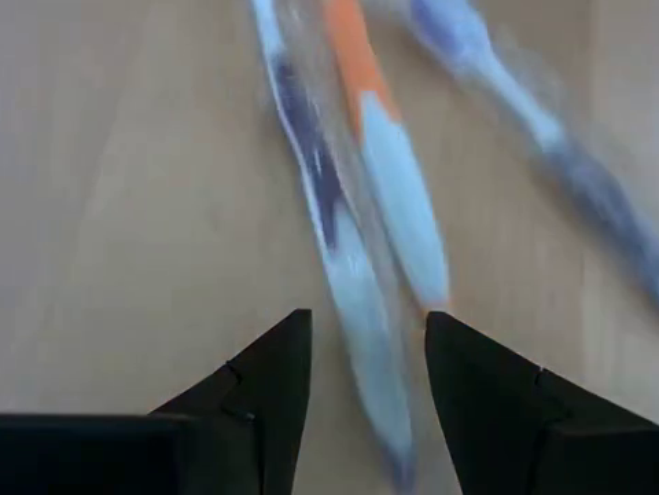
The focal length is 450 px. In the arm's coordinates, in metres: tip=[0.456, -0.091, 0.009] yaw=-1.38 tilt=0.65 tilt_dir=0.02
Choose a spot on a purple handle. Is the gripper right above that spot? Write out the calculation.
Purple handle: pixel (343, 261)
Going straight down, the gripper lands at: (359, 334)
Error right in the image ≈ -0.004 m
Error up in the image ≈ 0.019 m
Image right, in the arm's axes = (cos(yaw), sin(yaw)) = (cos(-1.38), sin(-1.38)) = (0.190, -0.982)
Image up, in the arm's axes = (-sin(yaw), cos(yaw)) = (0.982, 0.190)
Move = error right * image right + error up * image up = -0.004 * (0.190, -0.982) + 0.019 * (0.982, 0.190) = (0.018, 0.008) m
Goal = tip + move = (0.456, -0.091) + (0.018, 0.008) = (0.474, -0.083) m
Distance to move = sqrt(0.018^2 + 0.008^2) = 0.01970 m
Lined up (within 0.02 m)? 0.01970 < 0.02, so yes
